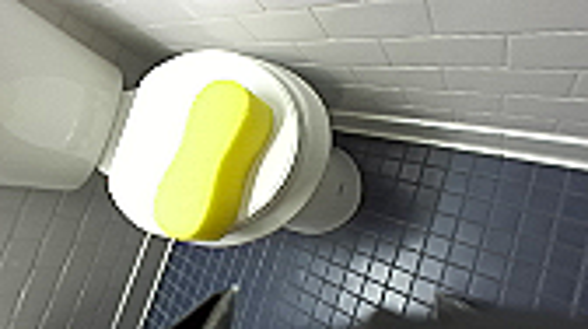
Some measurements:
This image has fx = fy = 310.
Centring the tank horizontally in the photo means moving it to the right.
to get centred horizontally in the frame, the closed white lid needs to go right.
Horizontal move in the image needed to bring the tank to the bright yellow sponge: right.
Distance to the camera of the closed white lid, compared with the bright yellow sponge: farther.
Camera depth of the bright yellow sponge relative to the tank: closer.
